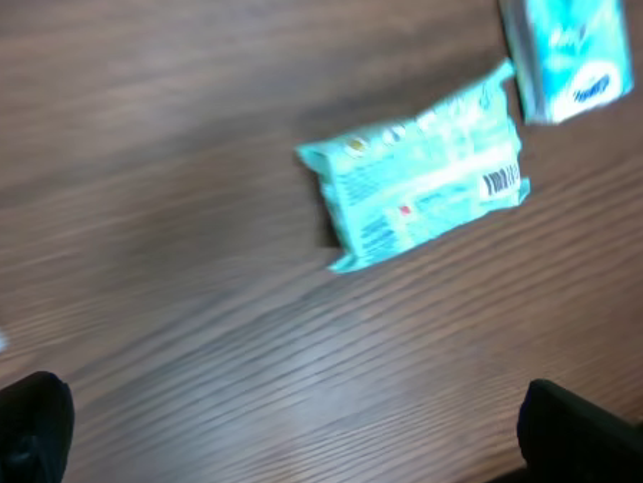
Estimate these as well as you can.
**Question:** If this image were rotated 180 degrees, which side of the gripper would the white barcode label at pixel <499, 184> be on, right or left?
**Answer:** left

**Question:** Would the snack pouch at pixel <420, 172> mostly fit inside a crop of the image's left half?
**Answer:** no

